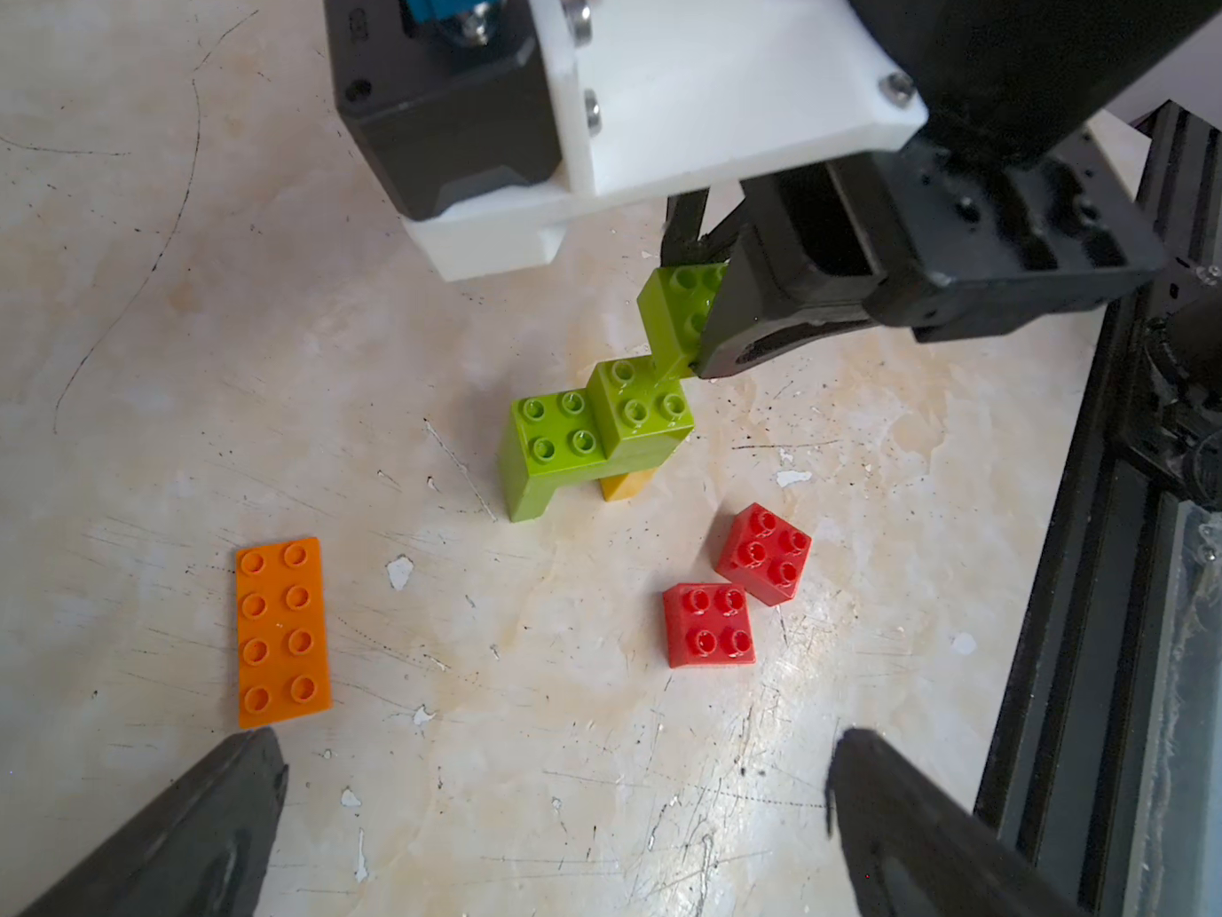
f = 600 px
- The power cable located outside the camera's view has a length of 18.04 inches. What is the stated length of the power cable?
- The stated length of the power cable is 18.04 inches.
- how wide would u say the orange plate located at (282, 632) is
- 0.033 meters
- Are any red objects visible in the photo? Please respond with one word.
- Yes
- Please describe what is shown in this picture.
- A robotic arm with a black and white gripper is positioned at a small structure of green toy bricks, with several other toy bricks lying nearby.
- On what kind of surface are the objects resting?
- They are resting on a pale, scratched surface with a mottled pattern.
